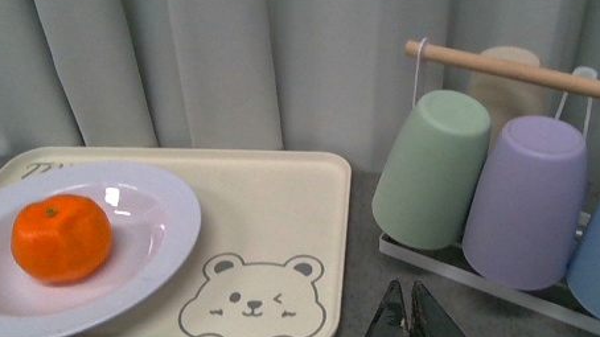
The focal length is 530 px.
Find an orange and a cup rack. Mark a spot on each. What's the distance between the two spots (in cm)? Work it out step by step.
Orange: at (62, 235), depth ≈ 41.0 cm
Cup rack: at (555, 301), depth ≈ 40.9 cm
Gap in the image plane ≈ 38.9 cm
Depth gap = 41.0 - 40.9 = 0.1 cm
Straight-line distance = √(gap in the image plane² + depth gap²) = √(38.9² + 0.1²) = 38.9 cm
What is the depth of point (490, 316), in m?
0.421
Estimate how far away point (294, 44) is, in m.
0.537
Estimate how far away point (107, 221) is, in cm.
45.7
